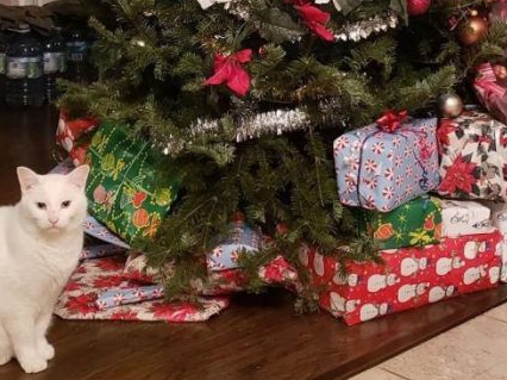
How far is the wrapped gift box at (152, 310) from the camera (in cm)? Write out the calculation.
Edge pixels: (62, 294), (228, 299)
Real span ~ 36.1 cm
Apparent span = sqrt((228 - 62)**2 + (299 - 294)**2) = 166 px
Focal length ~ 1080 px
Depth = focal length * real span / apparent span = 1080 * 36.1 / 166 = 234.9 cm
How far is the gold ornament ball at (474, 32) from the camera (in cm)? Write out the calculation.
Edge pixels: (472, 17), (472, 45)
Real span ~ 6.6 cm
Apparent span = 45 - 17 = 28 px
Depth = focal length * real span / apparent span = 1080 * 6.6 / 28 = 254.6 cm
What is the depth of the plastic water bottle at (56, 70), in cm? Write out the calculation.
Edge pixels: (54, 28), (54, 101)
Real span ~ 30.6 cm
Apparent span = 101 - 28 = 73 px
Depth = focal length * real span / apparent span = 1080 * 30.6 / 73 = 452.7 cm
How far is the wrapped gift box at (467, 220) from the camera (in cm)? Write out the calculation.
Edge pixels: (441, 218), (491, 218)
Real span ~ 11.1 cm
Apparent span = 491 - 441 = 50 px
Depth = focal length * real span / apparent span = 1080 * 11.1 / 50 = 239.8 cm
